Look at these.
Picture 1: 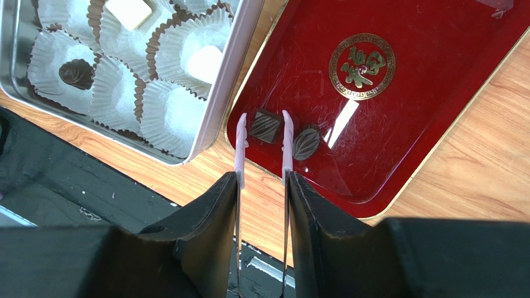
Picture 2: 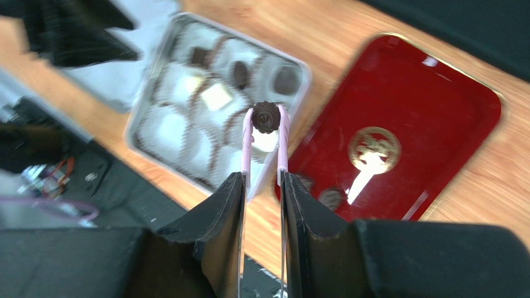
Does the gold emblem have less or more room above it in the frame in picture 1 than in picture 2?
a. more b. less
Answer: b.
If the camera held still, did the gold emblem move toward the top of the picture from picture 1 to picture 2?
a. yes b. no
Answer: b.
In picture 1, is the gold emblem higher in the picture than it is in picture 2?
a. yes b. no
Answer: a.
